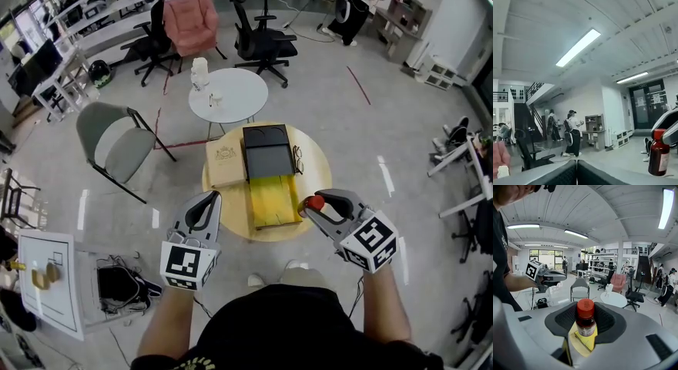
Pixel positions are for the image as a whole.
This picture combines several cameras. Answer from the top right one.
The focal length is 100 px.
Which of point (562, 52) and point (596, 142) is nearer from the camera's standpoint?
point (562, 52)

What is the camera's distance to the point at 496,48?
1735 mm

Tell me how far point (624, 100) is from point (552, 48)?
4.160m

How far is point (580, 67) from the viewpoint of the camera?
3.372m

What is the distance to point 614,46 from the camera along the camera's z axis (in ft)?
8.324

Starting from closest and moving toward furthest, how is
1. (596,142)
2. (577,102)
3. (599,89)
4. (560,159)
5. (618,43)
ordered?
(618,43)
(560,159)
(596,142)
(599,89)
(577,102)

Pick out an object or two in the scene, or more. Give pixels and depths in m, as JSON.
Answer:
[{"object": "bottle", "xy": [658, 153], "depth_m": 0.182}]

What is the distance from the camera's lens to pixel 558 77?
12.387 ft

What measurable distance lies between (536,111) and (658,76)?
6.370m

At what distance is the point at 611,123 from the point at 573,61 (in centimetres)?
261.0

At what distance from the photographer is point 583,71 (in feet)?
12.090

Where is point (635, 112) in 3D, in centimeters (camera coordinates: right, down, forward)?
(274.3, 100.7, 527.3)

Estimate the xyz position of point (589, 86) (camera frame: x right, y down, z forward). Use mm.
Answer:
(170, -254, 4268)

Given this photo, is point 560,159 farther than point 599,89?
No

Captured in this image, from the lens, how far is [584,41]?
1703mm

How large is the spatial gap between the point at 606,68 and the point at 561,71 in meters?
1.577

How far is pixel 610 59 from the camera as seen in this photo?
310.7 cm

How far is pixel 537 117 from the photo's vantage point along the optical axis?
16.244 feet
